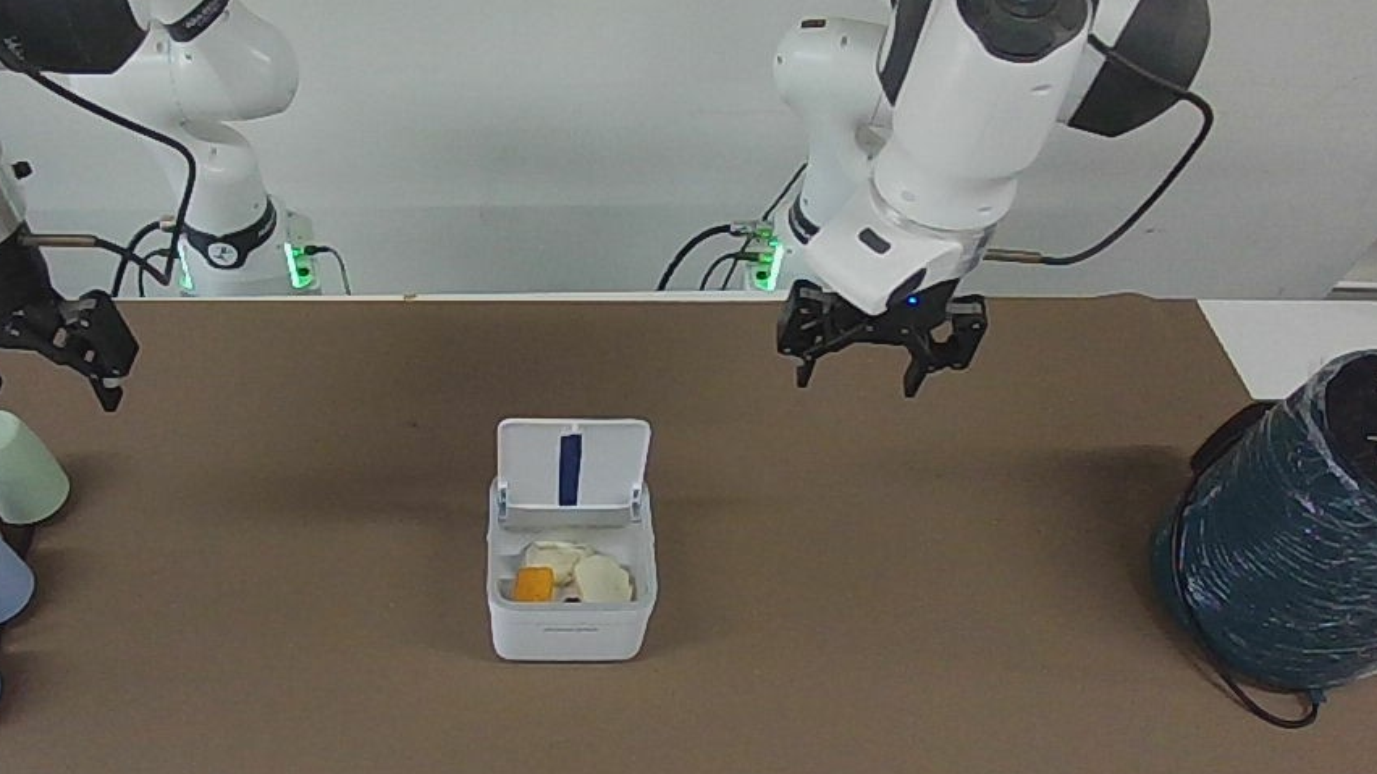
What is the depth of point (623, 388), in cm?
116.6
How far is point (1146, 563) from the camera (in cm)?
103.0
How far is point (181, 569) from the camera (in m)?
1.005
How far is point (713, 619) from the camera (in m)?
0.990
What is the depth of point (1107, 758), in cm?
91.3
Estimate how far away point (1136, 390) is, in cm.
117.8
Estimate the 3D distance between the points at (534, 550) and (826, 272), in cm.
45.4
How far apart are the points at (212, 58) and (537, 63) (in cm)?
73.6
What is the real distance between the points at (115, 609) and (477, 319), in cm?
53.3
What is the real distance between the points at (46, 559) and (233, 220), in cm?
49.1
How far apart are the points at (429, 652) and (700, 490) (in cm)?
34.4
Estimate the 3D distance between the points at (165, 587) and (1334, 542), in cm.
104.5
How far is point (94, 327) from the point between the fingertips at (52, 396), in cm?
11.5
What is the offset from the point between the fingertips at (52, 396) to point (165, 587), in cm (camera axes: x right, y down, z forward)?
-1.3, 16.7, 25.5
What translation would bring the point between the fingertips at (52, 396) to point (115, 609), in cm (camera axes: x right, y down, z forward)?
-5.6, 18.7, 23.8
